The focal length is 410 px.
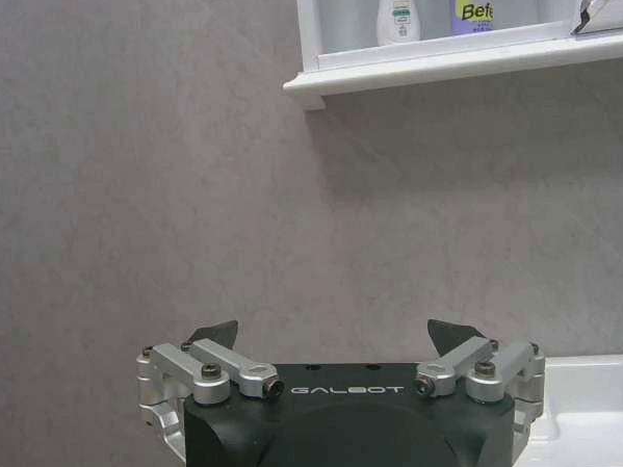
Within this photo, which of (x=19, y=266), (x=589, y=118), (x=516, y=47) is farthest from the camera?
(x=19, y=266)

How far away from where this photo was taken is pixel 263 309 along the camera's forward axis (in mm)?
597

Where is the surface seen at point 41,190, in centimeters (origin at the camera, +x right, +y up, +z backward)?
(-41.4, 6.5, -62.0)

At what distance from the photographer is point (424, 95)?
1.706 ft

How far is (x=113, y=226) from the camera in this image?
61.1 centimetres

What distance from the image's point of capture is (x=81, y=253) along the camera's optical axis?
625 millimetres

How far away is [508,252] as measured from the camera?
0.535 metres

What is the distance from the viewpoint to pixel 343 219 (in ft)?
1.838

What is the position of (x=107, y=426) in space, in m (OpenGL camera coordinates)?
(-0.336, -0.319, -0.665)

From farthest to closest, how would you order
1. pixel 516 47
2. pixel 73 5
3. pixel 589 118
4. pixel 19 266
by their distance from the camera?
pixel 19 266 → pixel 73 5 → pixel 589 118 → pixel 516 47

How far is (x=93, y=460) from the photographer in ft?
2.229

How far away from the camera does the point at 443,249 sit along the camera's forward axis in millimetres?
546

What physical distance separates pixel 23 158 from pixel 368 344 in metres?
0.590

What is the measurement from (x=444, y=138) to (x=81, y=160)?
521 millimetres

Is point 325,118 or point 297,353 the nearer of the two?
point 325,118

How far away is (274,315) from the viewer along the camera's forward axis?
1.955 ft

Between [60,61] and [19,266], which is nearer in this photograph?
[60,61]

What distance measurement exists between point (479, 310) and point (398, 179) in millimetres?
210

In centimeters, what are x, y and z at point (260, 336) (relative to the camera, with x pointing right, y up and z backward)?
(-7.5, -15.3, -60.4)

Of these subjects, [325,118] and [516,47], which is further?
[325,118]

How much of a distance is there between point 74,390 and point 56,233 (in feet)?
0.856

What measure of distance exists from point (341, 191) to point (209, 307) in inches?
10.27

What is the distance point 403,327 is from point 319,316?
11.8cm
